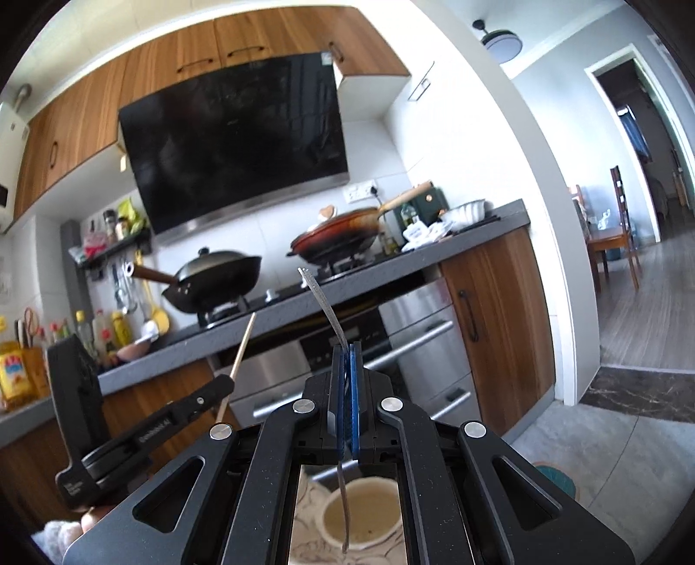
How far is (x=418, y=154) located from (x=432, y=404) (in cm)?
110.0

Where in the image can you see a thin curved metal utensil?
[324,304]

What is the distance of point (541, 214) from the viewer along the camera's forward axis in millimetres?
702

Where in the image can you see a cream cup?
(374, 517)

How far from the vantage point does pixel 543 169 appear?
696 millimetres

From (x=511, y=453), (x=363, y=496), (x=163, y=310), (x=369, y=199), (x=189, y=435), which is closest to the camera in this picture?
(x=511, y=453)

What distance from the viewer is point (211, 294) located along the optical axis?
707mm

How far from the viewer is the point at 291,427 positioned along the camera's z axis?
7.0cm

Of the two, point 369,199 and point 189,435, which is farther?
point 369,199

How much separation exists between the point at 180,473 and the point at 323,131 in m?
1.188

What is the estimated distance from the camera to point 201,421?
0.474 metres

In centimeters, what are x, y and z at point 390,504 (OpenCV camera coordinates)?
(3.8, 19.2, 17.6)

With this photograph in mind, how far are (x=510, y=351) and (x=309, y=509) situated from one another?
0.787 metres

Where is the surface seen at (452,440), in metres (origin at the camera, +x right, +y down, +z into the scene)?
(0.033, 0.049, 0.071)

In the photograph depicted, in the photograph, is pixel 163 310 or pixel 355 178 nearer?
pixel 163 310

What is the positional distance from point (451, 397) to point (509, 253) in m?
0.487

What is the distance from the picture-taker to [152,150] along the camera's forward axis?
2.356 feet

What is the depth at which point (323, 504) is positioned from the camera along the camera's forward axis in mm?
179

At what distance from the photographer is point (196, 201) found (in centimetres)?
91.9
